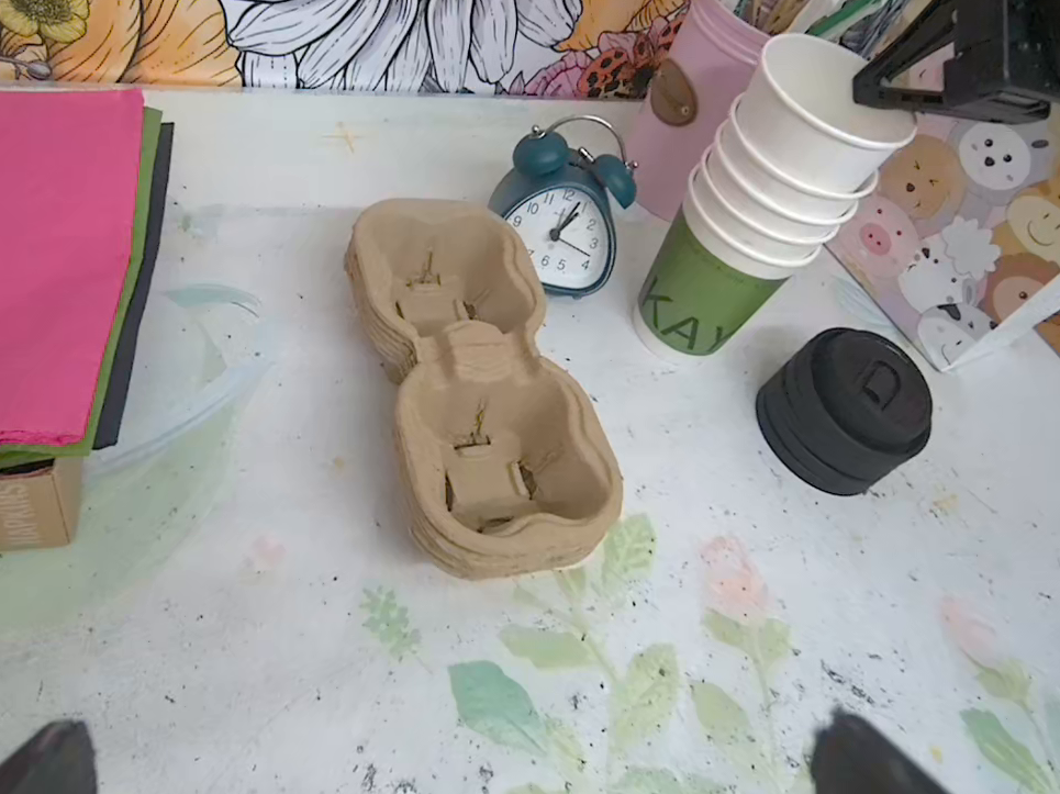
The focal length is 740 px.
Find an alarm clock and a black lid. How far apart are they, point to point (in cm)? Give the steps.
Alarm clock: at (561, 182), depth: about 46.6 cm
Black lid: at (847, 398), depth: about 45.8 cm
Offset across the image: about 21.7 cm
Depth offset = 46.6 - 45.8 = 0.8 cm
Straight-line distance = sqrt(offset across the image^2 + depth offset^2) = sqrt(21.7^2 + 0.8^2) = 21.7 cm
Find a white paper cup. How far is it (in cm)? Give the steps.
Location: (825, 141)
Opposite edges: (762, 55), (872, 174)
Size in pixels = sqrt((872 - 762)^2 + (174 - 55)^2) = 162 px
Physical size: about 8.2 cm
Depth = focal length * physical size / size in pixels = 740 * 8.2 / 162 = 37.5 cm
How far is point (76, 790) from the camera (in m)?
0.090
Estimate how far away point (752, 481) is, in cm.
46.9
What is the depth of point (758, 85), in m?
0.398
